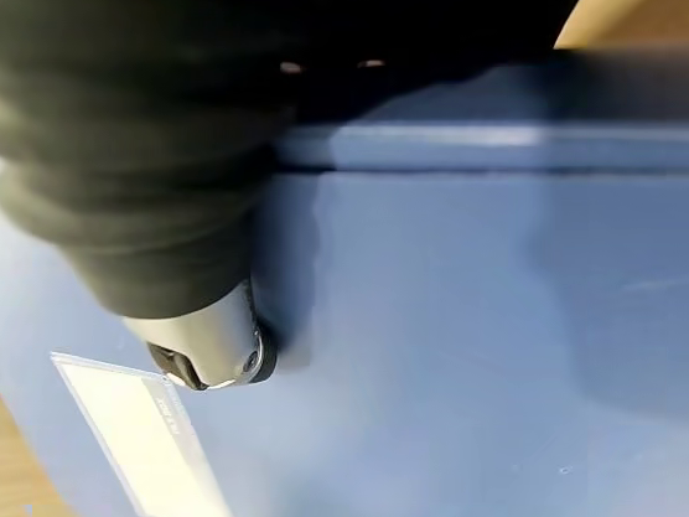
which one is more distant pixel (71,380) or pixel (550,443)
Pixel (71,380).

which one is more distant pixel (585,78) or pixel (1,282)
Pixel (1,282).

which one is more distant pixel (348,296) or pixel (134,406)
Pixel (134,406).

